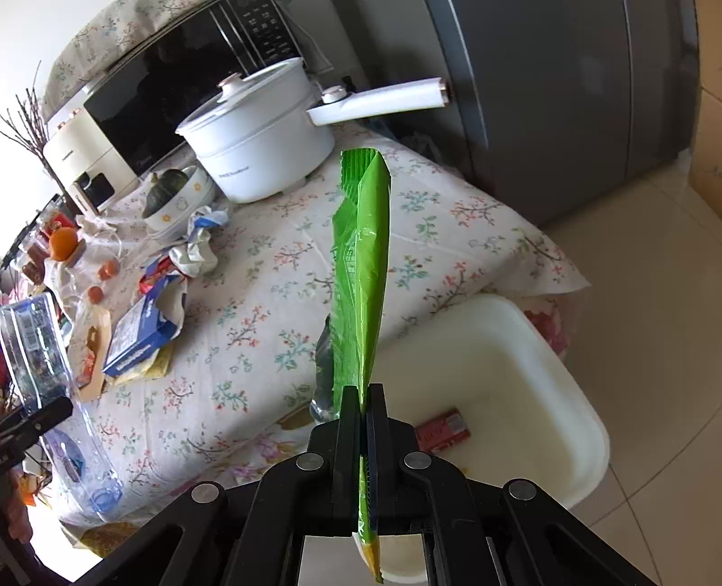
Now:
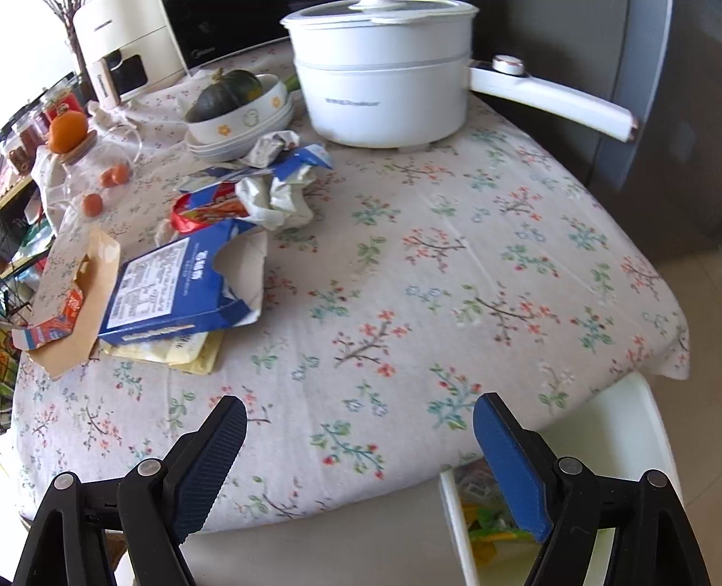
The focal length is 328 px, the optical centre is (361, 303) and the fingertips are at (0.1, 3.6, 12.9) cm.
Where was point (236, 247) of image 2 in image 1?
[170, 292]
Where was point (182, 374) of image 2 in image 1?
[152, 381]
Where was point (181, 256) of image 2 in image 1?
[142, 307]
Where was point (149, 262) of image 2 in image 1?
[127, 317]
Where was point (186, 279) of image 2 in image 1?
[143, 319]
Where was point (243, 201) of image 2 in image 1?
[175, 263]
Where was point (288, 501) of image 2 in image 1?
[200, 439]
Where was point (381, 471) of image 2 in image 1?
[246, 407]
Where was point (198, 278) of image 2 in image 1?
[148, 316]
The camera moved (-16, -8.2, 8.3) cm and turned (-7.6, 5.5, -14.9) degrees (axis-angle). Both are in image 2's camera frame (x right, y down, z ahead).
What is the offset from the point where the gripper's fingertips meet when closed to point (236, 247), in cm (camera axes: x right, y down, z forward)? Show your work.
Same point in image 1: (170, 292)
Lens distortion: too large to triangulate
Depth by eye ≈ 26.0 cm
Right of the camera ≈ -10.6 cm
Down from the camera ≈ -4.7 cm
From the fingertips = (right, down, depth) - fingertips = (-10.6, -4.7, 26.0) - (0.1, 3.6, 12.9) = (-10.7, -8.3, 13.1) cm
Between the fingers? no
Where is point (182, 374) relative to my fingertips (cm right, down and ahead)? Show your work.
Same point in image 1: (152, 381)
Lens distortion: large, but it has little effect on this depth
With the camera's turn undone = (152, 381) rotated by (7.6, -5.5, 14.9) degrees = (99, 277)
Parallax in y = 277 - 374 = -97 px
Pixels from centre = 277 - 303 = -26 px
Depth = (focal length · move down - pixels from centre · move ahead) / parallax = (328 · (-8.2) - (-26) · 8.3) / (-97) = (-2689.6 - (-215.8)) / (-97) = -2473.8 / (-97) = 25.5 cm
Right of the camera ≈ -15.8 cm
Down from the camera ≈ 6.3 cm
From the fingertips = (right, down, depth) - fingertips = (-15.8, 6.3, 25.5) - (0.1, 3.6, 12.9) = (-15.9, 2.7, 12.6) cm
Between the fingers? no
